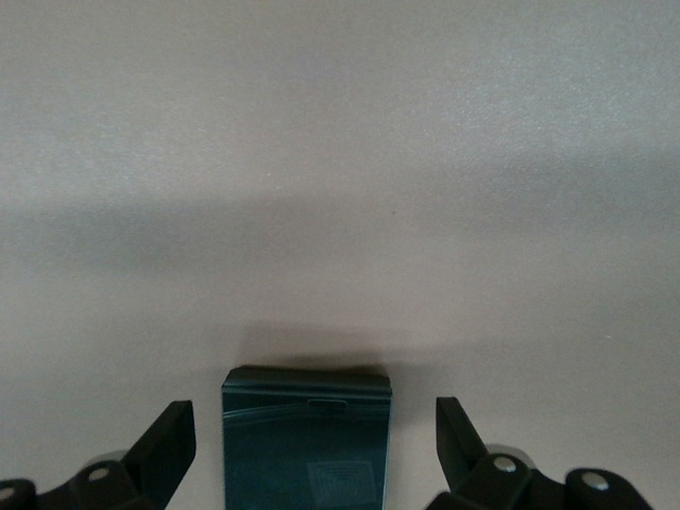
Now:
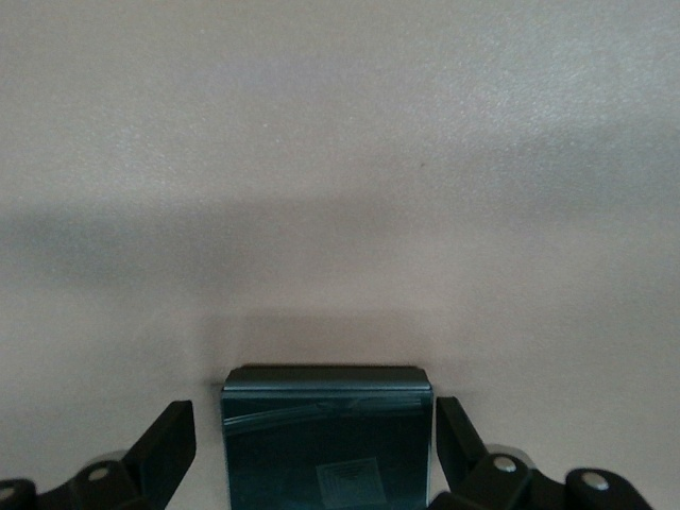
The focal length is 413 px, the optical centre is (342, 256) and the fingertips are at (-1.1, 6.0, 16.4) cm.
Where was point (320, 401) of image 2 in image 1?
[313, 400]
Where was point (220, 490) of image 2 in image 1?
[217, 483]
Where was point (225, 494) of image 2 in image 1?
[222, 487]
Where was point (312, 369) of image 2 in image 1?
[305, 372]
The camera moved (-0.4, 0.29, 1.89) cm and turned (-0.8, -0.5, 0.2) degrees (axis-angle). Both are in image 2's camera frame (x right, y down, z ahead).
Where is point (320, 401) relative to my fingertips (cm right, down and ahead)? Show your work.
In image 1: (313, 400)
Lens distortion: small
Corrected for the turn = (313, 400) rotated by (0.8, 0.5, -0.2) degrees = (317, 394)
Parallax in y = 394 − 401 = -7 px, too small to triangulate
Depth ≈ 13.4 cm
Right of the camera = (x − centre x) × depth / focal length = (320 − 342) × 13.4 / 413 = -0.7 cm
Down from the camera = (y − centre y) × depth / focal length = (401 − 256) × 13.4 / 413 = 4.7 cm
Offset = (right, down, depth) − fingertips = (-0.7, 4.7, 13.4) − (-1.1, 6.0, 16.4) = (0.4, -1.3, -3.0) cm
Between the fingers? maybe
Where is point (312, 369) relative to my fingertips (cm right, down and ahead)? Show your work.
In image 1: (305, 372)
Lens distortion: small
Corrected for the turn = (305, 372) rotated by (0.8, 0.5, -0.2) degrees = (309, 366)
Parallax in x = 309 − 312 = -3 px, too small to triangulate
Depth ≈ 14.7 cm
Right of the camera = (x − centre x) × depth / focal length = (312 − 342) × 14.7 / 413 = -1.1 cm
Down from the camera = (y − centre y) × depth / focal length = (369 − 256) × 14.7 / 413 = 4.0 cm
Offset = (right, down, depth) − fingertips = (-1.1, 4.0, 14.7) − (-1.1, 6.0, 16.4) = (0.0, -2.0, -1.7) cm
Between the fingers? no
